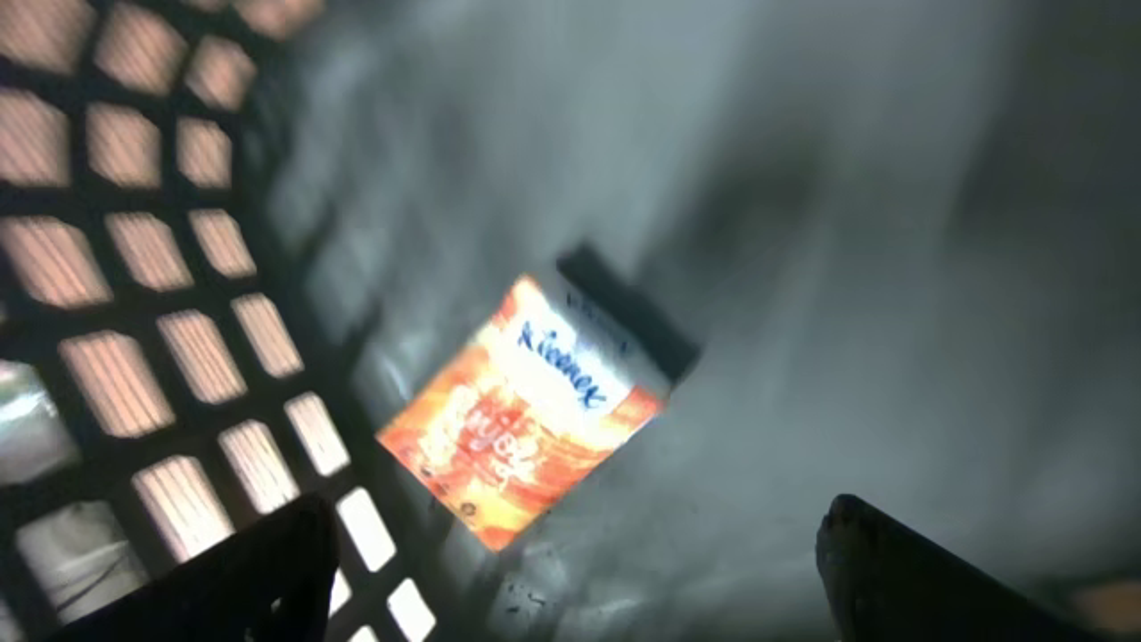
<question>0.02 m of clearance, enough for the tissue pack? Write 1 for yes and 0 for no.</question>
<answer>0</answer>
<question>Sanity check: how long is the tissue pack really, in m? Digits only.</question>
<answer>0.075</answer>
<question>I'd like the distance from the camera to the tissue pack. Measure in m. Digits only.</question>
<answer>0.166</answer>
